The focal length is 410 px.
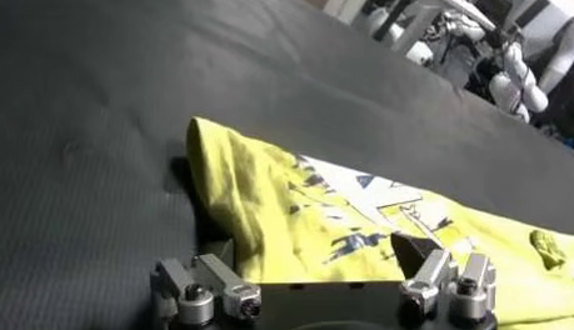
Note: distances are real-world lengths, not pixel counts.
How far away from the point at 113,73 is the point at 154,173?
2.92 inches

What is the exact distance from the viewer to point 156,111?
0.250 metres

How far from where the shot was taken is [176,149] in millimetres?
241

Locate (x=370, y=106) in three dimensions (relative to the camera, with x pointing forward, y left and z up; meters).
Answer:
(0.411, -0.085, 0.059)

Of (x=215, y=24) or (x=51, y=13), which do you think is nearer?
(x=51, y=13)

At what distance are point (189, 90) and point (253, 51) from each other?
0.312 ft

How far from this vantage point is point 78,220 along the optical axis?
18.5cm

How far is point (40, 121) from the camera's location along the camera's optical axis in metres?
0.204

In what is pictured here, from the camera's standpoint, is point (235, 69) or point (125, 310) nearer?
point (125, 310)

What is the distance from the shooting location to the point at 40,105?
0.687ft

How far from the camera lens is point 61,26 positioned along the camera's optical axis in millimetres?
250

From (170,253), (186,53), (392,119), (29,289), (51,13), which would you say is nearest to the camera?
(29,289)

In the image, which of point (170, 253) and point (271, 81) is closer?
point (170, 253)

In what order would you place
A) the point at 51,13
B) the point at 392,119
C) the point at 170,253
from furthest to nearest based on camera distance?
1. the point at 392,119
2. the point at 51,13
3. the point at 170,253

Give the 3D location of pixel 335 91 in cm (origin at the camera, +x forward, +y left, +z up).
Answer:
(39.0, -4.7, 7.0)

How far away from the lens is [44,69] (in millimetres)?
224

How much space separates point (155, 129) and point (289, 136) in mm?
104

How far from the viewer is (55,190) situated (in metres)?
0.188

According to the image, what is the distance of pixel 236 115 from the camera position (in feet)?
0.952

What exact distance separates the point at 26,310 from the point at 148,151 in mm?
97

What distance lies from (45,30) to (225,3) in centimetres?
17.6

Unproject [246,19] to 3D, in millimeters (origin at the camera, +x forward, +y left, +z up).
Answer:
(378, 37, 135)

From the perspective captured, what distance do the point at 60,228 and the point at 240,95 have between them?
16.0 cm
